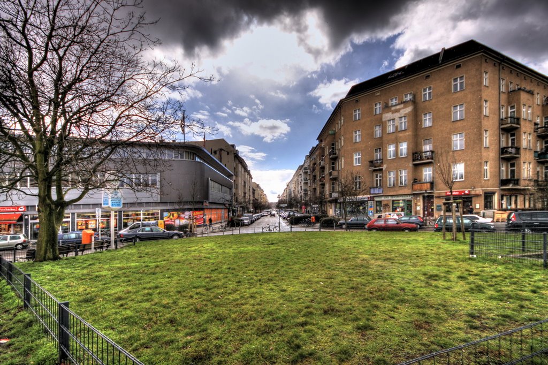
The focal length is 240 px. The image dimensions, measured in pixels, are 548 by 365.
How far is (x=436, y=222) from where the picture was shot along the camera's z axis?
21297 millimetres

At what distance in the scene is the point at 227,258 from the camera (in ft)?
36.0

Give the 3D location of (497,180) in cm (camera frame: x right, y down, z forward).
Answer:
(2672, -29, 2903)

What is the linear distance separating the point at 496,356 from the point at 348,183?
111ft

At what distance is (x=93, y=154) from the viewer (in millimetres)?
8820

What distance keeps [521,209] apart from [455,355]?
3699cm

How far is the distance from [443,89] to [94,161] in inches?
1559

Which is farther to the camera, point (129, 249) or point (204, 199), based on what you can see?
point (204, 199)

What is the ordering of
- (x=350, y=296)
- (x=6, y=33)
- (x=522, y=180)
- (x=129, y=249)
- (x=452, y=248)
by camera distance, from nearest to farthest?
(x=350, y=296), (x=6, y=33), (x=452, y=248), (x=129, y=249), (x=522, y=180)

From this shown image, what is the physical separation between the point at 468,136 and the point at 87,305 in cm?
3871

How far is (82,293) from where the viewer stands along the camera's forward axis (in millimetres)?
6680

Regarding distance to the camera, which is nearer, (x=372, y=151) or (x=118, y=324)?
(x=118, y=324)

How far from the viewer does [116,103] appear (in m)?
9.21

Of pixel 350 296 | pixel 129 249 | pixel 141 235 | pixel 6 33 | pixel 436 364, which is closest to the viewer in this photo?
pixel 436 364

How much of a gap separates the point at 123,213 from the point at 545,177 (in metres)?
57.2

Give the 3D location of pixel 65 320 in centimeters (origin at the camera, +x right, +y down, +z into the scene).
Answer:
(-313, 206, 364)

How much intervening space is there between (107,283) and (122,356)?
4.84 metres

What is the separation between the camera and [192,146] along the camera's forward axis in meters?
39.2

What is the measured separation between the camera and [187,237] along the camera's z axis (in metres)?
22.3

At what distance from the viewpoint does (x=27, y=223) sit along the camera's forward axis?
31.7 m

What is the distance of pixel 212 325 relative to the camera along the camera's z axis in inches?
184

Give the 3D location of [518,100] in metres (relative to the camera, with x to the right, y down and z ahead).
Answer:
(31.34, -10.52, 31.16)
